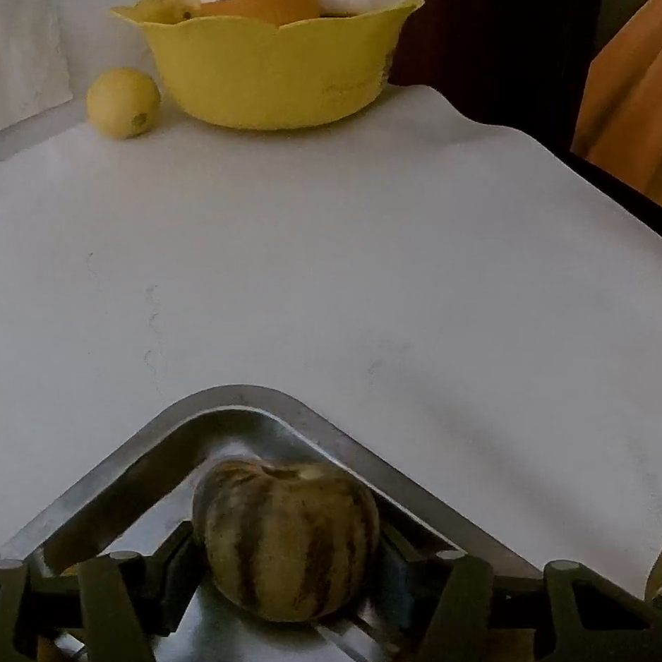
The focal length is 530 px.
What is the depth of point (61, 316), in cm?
24.2
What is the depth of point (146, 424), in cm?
19.1
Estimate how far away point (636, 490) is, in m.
0.176
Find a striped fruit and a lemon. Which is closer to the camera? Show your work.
Striped fruit: at (289, 536), depth: about 11.2 cm
Lemon: at (124, 100), depth: about 31.7 cm
Compare the depths: 11.2 < 31.7
Closer: striped fruit
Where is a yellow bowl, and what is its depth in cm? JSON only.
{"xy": [234, 71], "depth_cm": 27.2}
